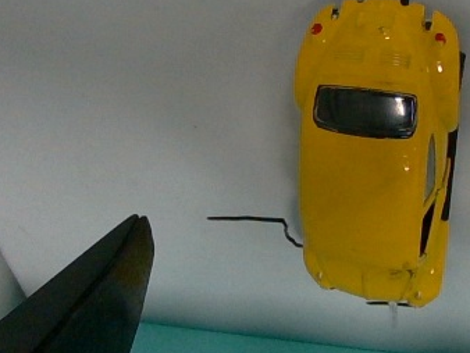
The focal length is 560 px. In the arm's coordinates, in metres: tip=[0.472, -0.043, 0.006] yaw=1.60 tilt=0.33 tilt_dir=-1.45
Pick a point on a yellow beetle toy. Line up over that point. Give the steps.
Yellow beetle toy: at (376, 149)
Where the gripper would land: (407, 106)
Gap right in the image ≈ -0.006 m
Gap up in the image ≈ -0.011 m
Image right, in the arm's axes = (cos(yaw), sin(yaw)) = (cos(1.60), sin(1.60)) = (-0.029, 1.000)
Image up, in the arm's axes = (-sin(yaw), cos(yaw)) = (-1.000, -0.029)
Move = gap right × image right + gap up × image up = -0.006 × (-0.029, 1.000) + (-0.011) × (-1.000, -0.029) = (0.011, -0.006) m
Goal = tip + move = (0.472, -0.043) + (0.011, -0.006) = (0.483, -0.049) m
Distance to move = √(0.011² + (-0.006)²) = 0.013 m
Lined up before moving (within 0.02 m)? 0.013 < 0.02, so yes
